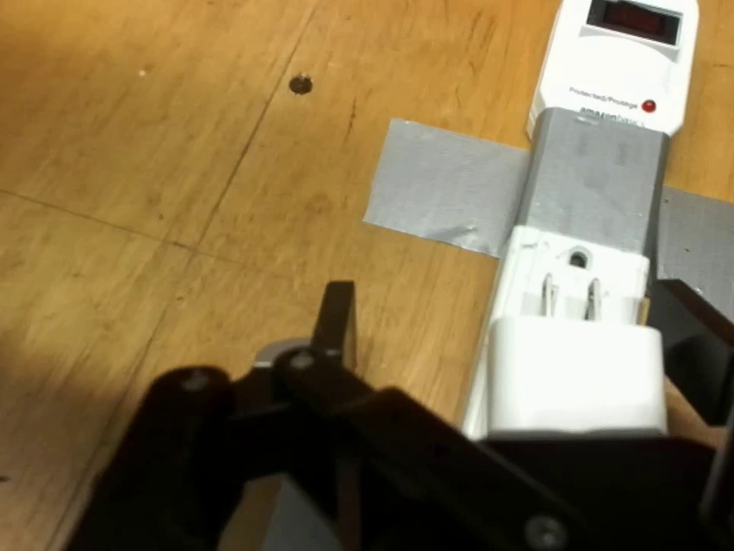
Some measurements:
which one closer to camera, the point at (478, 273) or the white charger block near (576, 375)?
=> the white charger block near (576, 375)
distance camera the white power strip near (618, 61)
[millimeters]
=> about 191 millimeters
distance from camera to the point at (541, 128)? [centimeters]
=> about 18.8 centimeters
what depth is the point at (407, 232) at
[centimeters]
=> about 20.5 centimeters
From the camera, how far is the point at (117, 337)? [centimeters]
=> about 19.8 centimeters
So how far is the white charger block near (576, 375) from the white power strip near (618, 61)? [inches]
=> about 4.8 inches
